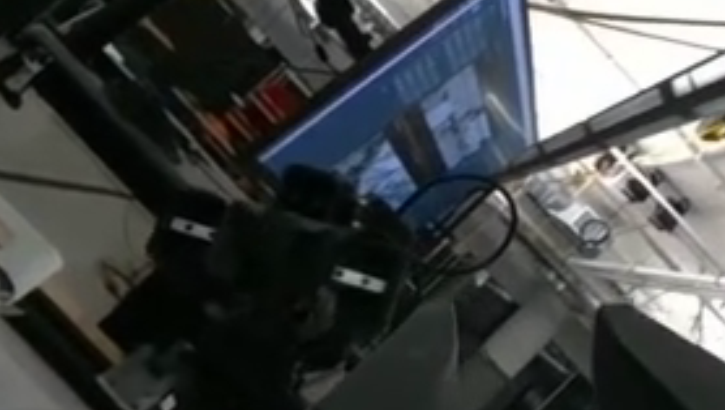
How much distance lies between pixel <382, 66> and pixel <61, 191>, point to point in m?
3.17 m
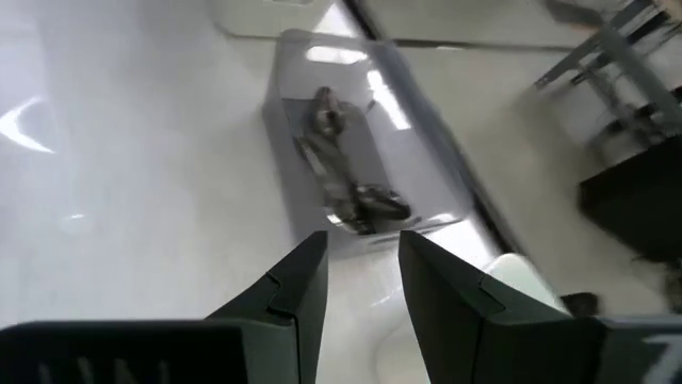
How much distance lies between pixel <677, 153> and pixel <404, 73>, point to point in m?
2.11 m
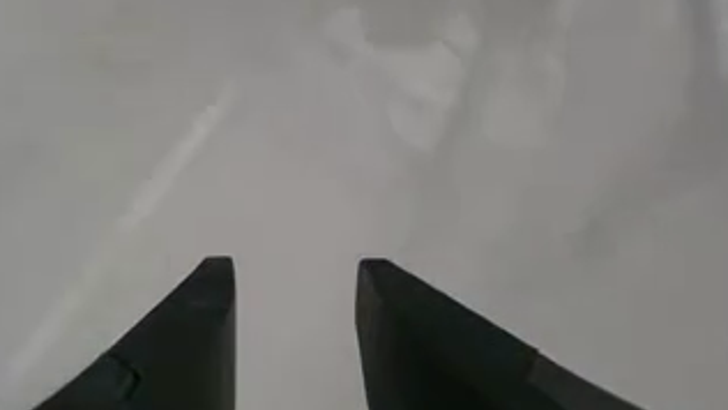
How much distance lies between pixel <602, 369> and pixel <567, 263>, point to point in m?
0.03 m
